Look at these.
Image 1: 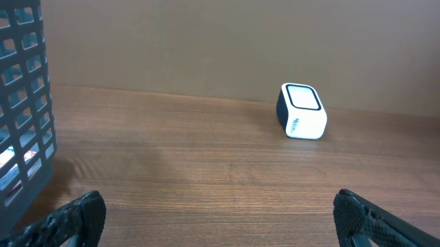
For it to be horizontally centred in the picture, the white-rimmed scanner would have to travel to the left.
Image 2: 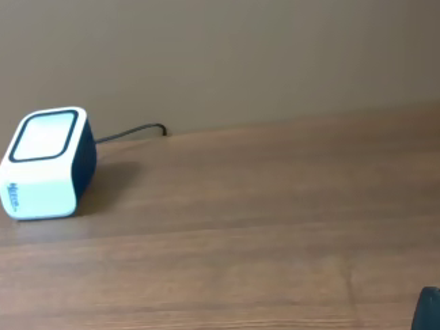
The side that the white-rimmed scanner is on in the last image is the left.
